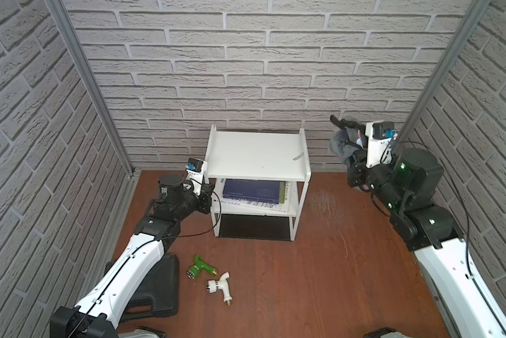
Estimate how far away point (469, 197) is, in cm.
78.9
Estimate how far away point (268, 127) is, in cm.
109.3
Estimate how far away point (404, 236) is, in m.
0.47
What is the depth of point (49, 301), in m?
0.76
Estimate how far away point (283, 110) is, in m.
1.03
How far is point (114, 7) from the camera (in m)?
0.77
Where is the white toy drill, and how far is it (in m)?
(221, 283), 0.872 m
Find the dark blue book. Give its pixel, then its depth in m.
(264, 191), 0.886 m
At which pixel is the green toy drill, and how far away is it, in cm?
(193, 272), 88.6 cm
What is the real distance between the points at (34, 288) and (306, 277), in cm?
80.0
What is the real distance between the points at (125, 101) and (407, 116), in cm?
108.7
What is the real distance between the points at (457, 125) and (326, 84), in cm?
43.2
